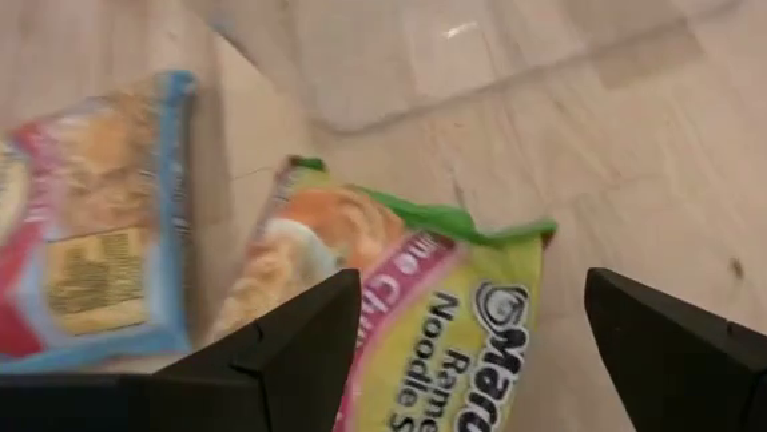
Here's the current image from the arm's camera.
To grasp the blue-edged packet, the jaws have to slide left.
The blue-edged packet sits 181 mm from the camera.
